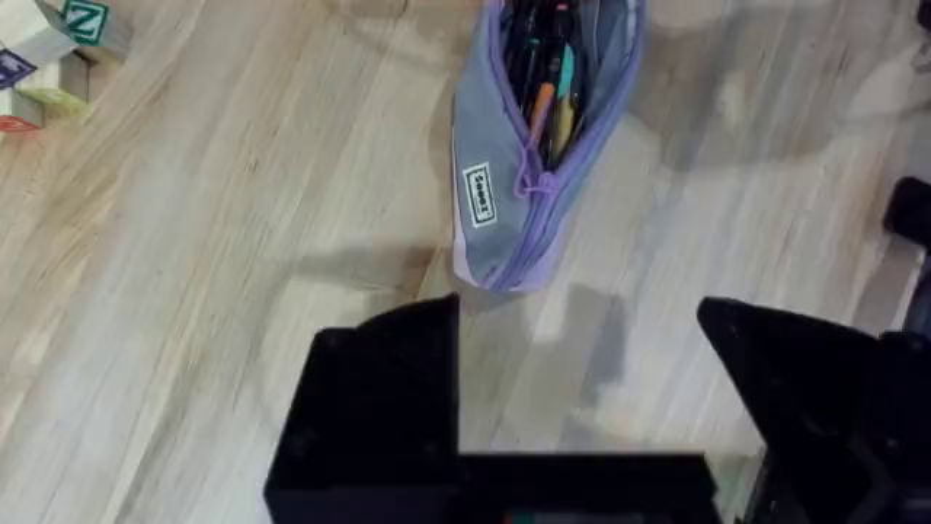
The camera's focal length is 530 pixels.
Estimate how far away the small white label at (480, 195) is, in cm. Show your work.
True size ≈ 3.9 cm
Edge pixels: (475, 166), (486, 225)
Apparent size = √((486 − 475)² + (225 − 166)²) = 60 px
Distance = focal length × true size / apparent size = 530 × 3.9 / 60 = 34.5 cm
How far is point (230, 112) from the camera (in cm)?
39.2
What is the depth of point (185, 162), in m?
0.388
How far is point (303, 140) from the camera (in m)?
0.394
